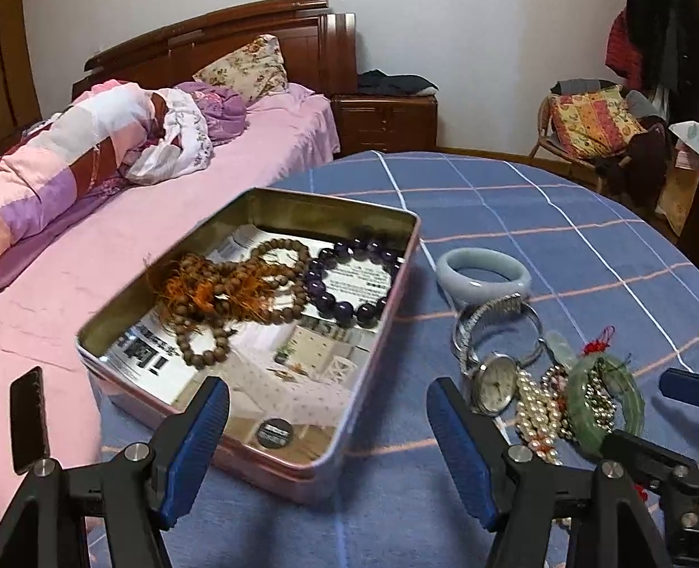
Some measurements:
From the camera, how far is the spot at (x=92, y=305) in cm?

Around 45 cm

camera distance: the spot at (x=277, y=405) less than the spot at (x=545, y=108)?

Yes

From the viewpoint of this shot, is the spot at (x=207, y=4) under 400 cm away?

Yes

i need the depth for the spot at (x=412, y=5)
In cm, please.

Around 148 cm

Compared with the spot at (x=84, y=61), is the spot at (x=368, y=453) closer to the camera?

Yes

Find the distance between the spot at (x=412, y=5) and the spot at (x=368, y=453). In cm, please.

Around 215 cm

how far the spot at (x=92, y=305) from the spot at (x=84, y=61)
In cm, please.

Around 256 cm

